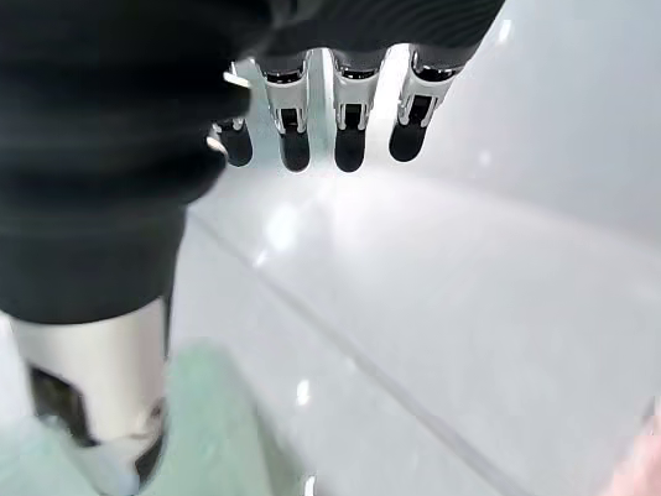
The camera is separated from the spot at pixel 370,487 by 0.572 m.
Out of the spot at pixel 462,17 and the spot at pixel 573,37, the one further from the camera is the spot at pixel 573,37.
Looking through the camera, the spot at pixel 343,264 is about 0.969 m away.
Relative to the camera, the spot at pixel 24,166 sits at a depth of 0.061 m.
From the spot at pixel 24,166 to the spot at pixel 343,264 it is 0.914 m.
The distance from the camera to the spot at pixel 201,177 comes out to 0.070 m.
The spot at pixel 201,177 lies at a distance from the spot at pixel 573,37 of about 1.050 m.
